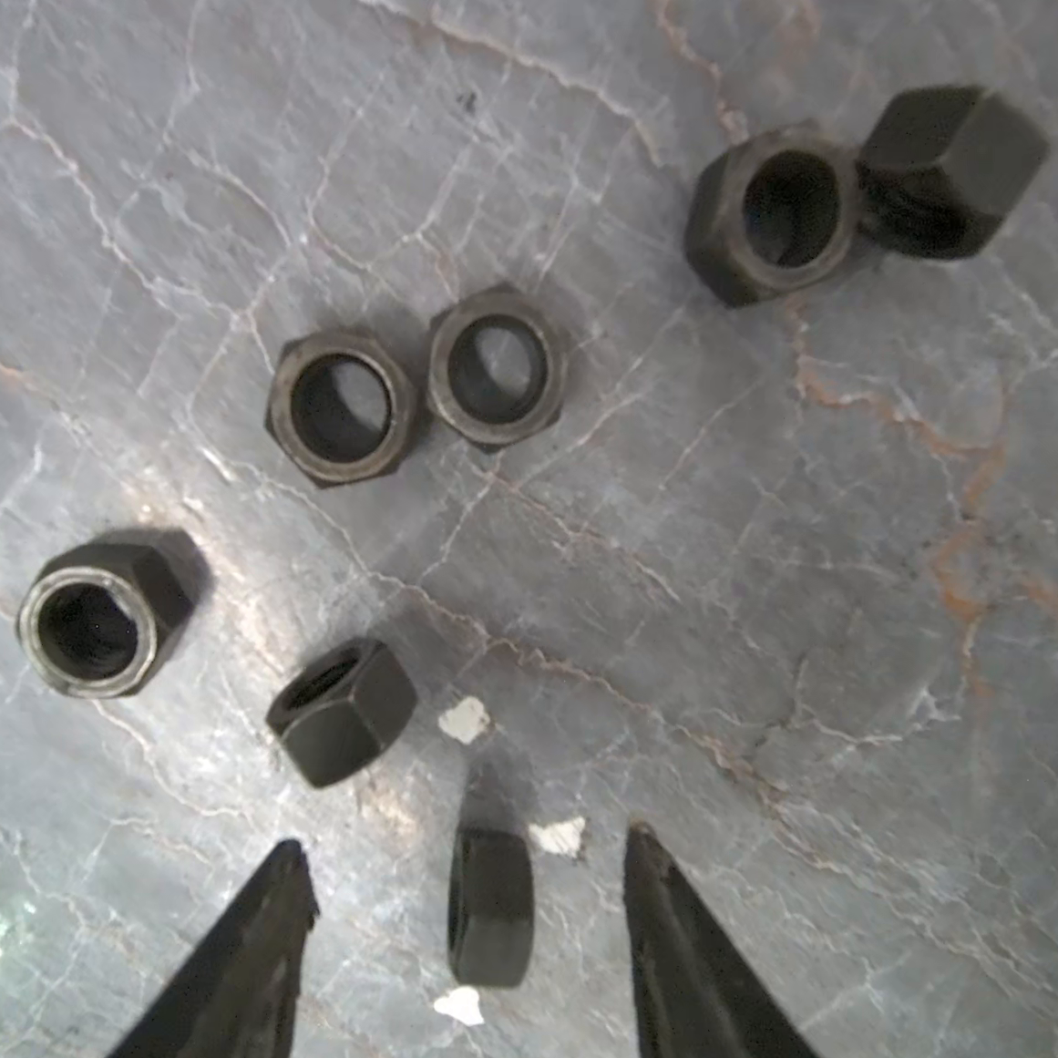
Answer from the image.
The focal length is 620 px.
estimated depth of the nut located at x=952, y=153 (inches): 3.1
the nut located at x=952, y=153 grasp width (inches): 0.8
